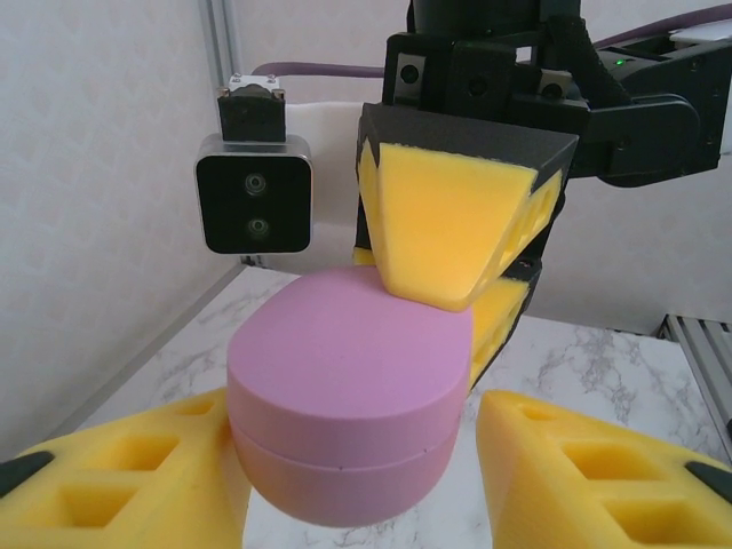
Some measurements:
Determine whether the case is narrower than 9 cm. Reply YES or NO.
YES
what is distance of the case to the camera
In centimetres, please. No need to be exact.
7
